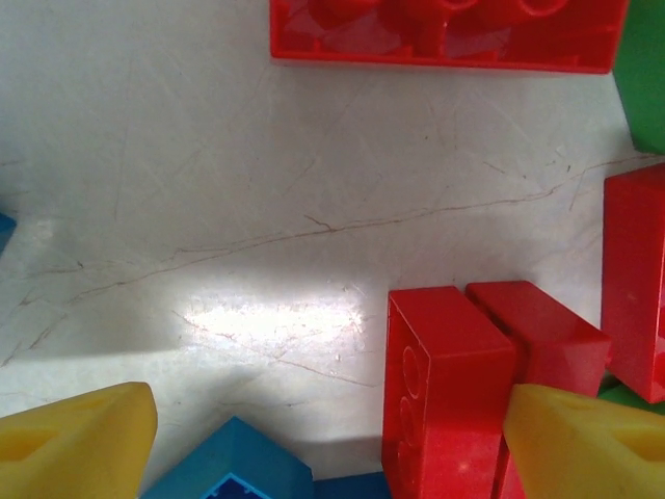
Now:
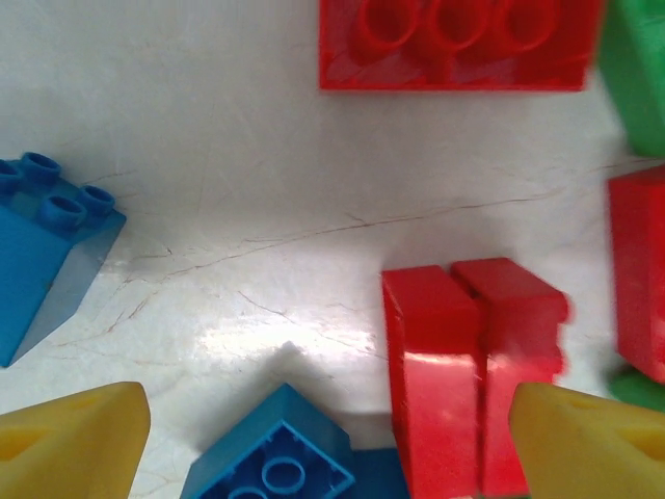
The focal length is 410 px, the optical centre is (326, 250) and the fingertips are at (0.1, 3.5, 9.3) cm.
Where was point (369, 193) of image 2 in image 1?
[335, 192]
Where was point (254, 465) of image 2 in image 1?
out of view
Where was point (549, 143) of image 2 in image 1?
[547, 135]
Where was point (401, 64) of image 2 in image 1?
[377, 29]
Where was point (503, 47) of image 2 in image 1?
[509, 11]
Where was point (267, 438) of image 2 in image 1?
[211, 493]
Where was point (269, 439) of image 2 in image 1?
[214, 494]
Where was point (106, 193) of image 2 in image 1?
out of view
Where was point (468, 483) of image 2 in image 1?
out of view
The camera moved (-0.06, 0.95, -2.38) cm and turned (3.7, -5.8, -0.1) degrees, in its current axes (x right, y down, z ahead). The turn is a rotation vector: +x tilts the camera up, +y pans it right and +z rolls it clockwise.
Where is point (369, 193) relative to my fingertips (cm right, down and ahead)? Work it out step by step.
Same point in image 1: (335, 192)
Lens distortion: small
Without the rotation = (335, 192) rotated by (-3.7, 5.8, 0.1) degrees = (377, 219)
Disparity in y = 219 - 193 = 26 px
Pixels from centre = 219 - 250 = -31 px
Depth = (focal length * move down - pixels from centre * move ahead) / disparity = (410 * 0.95 - (-31) * (-2.38)) / 26 = (389.5 - 73.78) / 26 = 315.72 / 26 = 12.1 cm
Right of the camera = (x - centre x) * depth / focal length = (369 - 326) * 12.1 / 410 = 1.3 cm
Down from the camera = (y - centre y) * depth / focal length = (193 - 250) * 12.1 / 410 = -1.7 cm
Offset = (right, down, depth) - fingertips = (1.3, -1.7, 12.1) - (0.1, 3.5, 9.3) = (1.2, -5.2, 2.8) cm
Between the fingers? no
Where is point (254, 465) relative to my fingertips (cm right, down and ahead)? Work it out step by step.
Same point in image 1: out of view, so can't triangulate
Estimated depth ≈ 12.9 cm
Right of the camera = (x - centre x) * depth / focal length = (254 - 326) * 12.9 / 410 = -2.3 cm
Down from the camera = (y - centre y) * depth / focal length = (465 - 250) * 12.9 / 410 = 6.8 cm
Offset = (right, down, depth) - fingertips = (-2.3, 6.8, 12.9) - (0.1, 3.5, 9.3) = (-2.4, 3.3, 3.6) cm
Between the fingers? no
